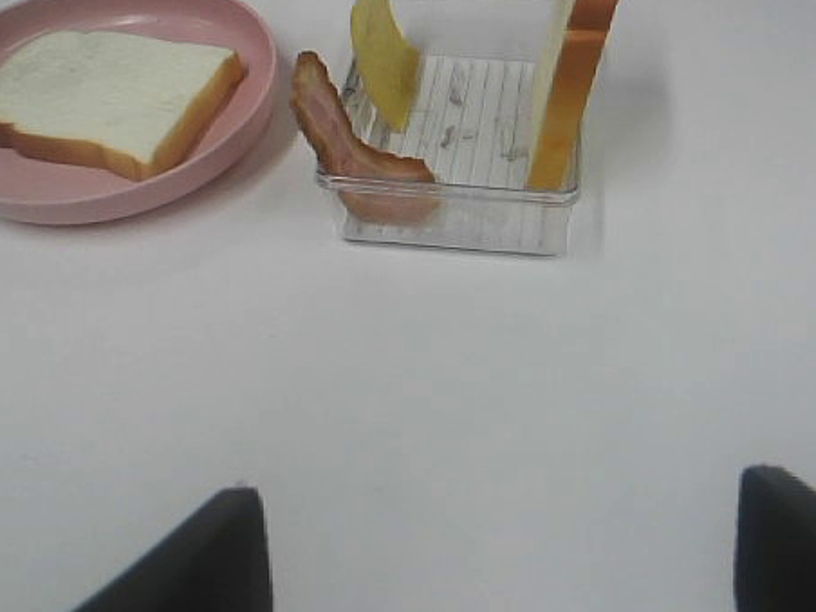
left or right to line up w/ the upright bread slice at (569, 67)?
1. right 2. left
1. right
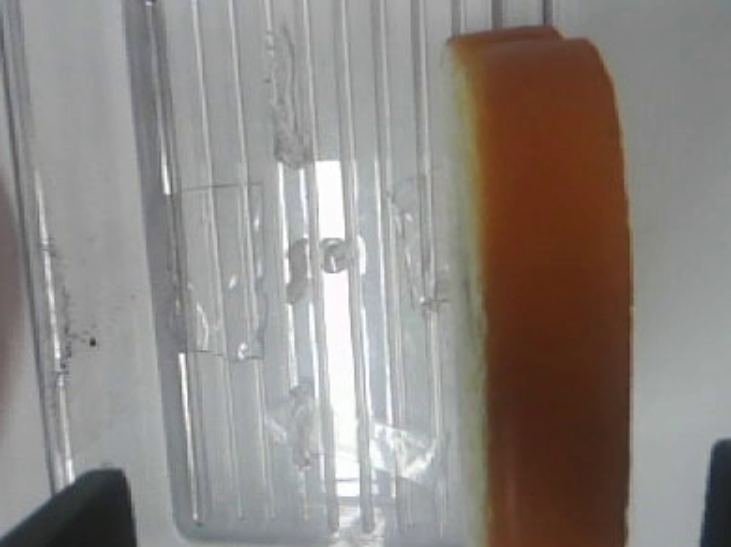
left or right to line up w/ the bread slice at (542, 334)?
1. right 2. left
1. right
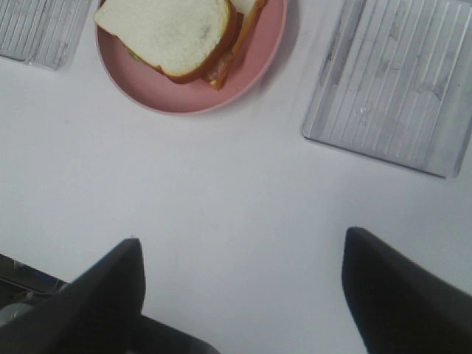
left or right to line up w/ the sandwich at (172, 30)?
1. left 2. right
1. left
